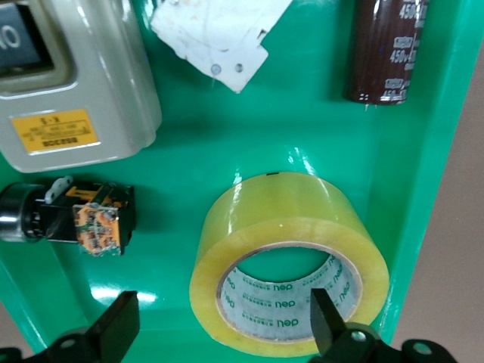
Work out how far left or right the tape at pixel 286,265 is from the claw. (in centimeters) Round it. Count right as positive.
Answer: +4
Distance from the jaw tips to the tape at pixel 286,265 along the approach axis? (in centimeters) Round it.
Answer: 5
